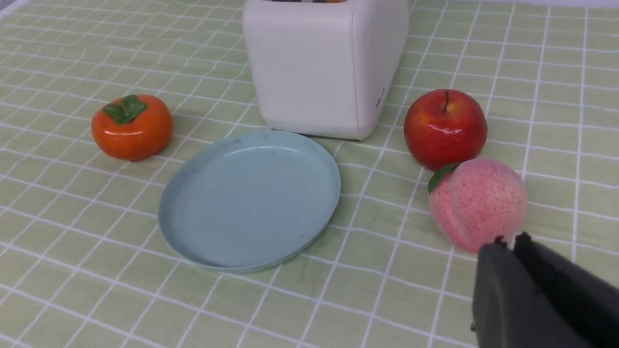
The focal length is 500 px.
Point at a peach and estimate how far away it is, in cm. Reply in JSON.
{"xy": [477, 203], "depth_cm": 40.6}
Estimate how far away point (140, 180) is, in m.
0.580
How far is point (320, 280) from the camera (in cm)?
44.9
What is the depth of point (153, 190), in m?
0.563
